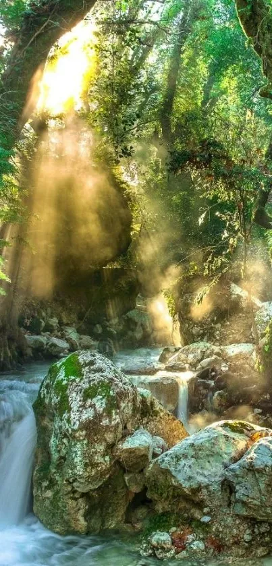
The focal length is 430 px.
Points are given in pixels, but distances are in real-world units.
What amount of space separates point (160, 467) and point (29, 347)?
9209mm

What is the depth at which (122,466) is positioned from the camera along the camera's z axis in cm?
561

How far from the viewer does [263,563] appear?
427 cm

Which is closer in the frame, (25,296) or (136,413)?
(136,413)

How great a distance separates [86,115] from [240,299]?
8.03 metres

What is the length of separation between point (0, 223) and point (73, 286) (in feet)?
22.8

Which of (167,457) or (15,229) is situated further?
(15,229)

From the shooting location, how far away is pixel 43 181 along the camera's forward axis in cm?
1396

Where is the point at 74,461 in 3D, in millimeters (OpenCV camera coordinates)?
(-762, 2220, 5348)

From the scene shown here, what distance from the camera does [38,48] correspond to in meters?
10.6

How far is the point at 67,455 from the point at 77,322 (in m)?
13.0

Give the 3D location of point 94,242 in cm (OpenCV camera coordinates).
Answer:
(-158, -153, 1623)

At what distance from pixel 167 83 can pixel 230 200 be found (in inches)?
409

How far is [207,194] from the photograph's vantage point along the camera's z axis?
36.5 ft

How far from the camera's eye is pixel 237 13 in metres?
7.47

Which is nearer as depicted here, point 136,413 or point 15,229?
point 136,413

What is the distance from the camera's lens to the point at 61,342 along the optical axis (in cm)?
1509

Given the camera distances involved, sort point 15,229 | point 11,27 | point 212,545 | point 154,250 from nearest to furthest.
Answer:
point 212,545 < point 11,27 < point 15,229 < point 154,250

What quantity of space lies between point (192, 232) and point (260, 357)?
949 centimetres

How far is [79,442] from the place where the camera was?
5.43 meters

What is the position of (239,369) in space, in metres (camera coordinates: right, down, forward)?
(2.31, 1.93, 9.62)

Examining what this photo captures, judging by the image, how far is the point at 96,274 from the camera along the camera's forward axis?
19.0 m

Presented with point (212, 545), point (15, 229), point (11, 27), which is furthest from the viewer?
point (15, 229)
